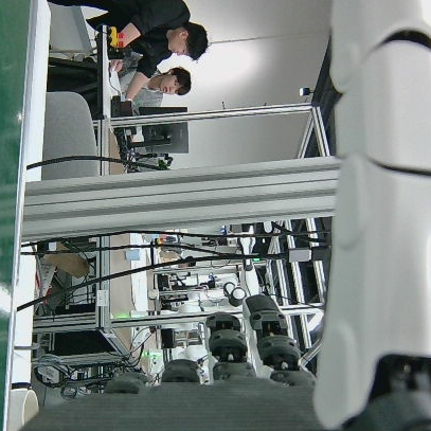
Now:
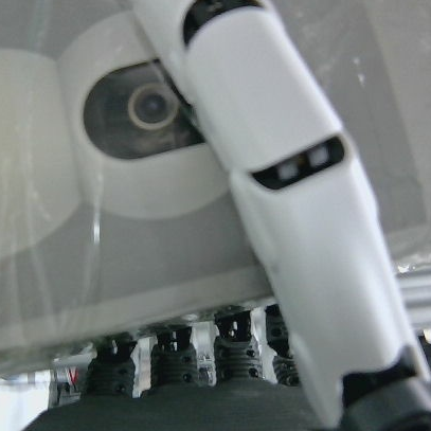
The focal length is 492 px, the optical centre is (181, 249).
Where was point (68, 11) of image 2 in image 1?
out of view
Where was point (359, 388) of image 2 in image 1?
on the gripper
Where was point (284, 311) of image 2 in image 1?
on the gripper
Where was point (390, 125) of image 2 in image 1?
out of view
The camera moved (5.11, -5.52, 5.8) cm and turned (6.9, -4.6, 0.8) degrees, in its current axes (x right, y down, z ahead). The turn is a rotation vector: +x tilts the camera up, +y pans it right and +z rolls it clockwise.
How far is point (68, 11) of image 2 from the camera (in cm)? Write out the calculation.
Same point in image 1: out of view, so can't triangulate
Estimated depth ≈ 11.3 cm
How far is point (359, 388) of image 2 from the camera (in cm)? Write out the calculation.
Same point in image 1: it moves with the camera, so can't triangulate
Estimated depth ≈ 7.5 cm
